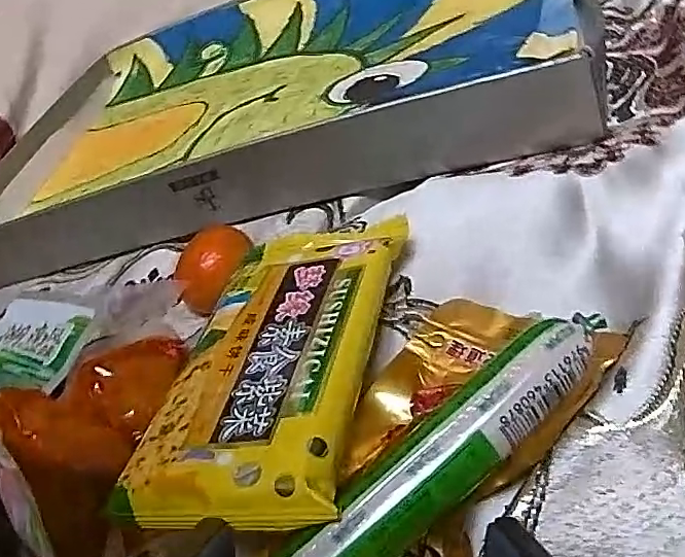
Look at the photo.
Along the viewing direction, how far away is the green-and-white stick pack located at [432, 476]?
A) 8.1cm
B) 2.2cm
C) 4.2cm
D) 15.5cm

D

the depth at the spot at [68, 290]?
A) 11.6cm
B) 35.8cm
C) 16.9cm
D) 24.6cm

B

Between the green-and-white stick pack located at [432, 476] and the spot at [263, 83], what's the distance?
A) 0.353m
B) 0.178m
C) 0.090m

A

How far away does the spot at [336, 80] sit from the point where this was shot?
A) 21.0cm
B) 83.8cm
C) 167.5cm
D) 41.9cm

D

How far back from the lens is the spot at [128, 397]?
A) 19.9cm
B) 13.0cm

A

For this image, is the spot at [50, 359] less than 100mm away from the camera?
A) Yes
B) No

B

